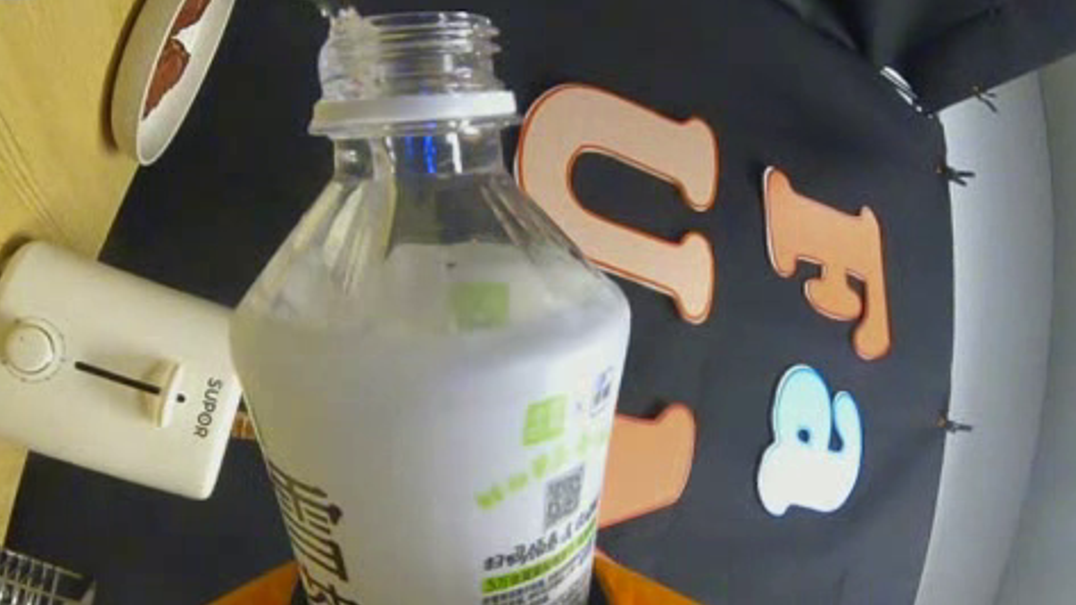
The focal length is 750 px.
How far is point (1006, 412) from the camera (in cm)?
170.4
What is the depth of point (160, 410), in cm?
34.6
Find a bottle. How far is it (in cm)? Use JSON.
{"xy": [431, 321], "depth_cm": 8.6}
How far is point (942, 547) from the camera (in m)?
1.529
